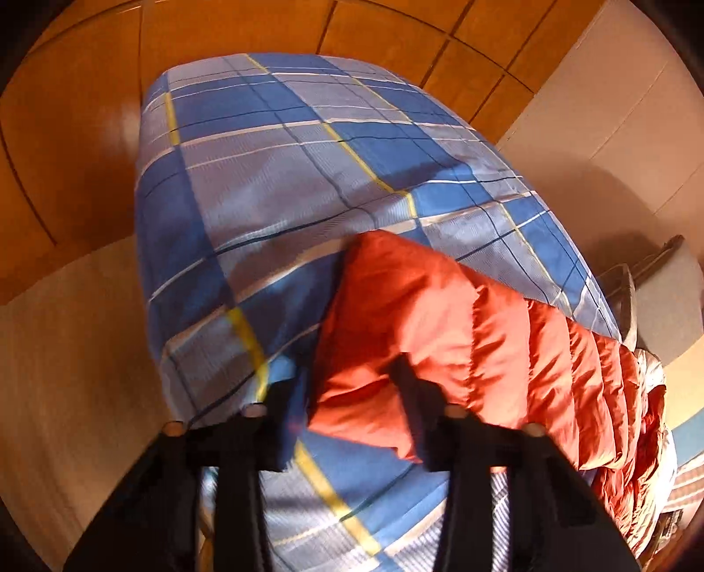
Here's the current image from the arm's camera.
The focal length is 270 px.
Prompt: depth of the surface at 235,350
In centimeters, please. Leave out the unit.
Response: 11.2

Prompt: depth of the surface at 254,164
In centimeters, please. Leave out the unit.
Response: 17.1

Prompt: depth of the surface at 485,107
In centimeters, please. Leave out the unit.
Response: 83.9

Prompt: depth of the surface at 361,422
In centimeters, please. Leave out the unit.
Response: 10.2

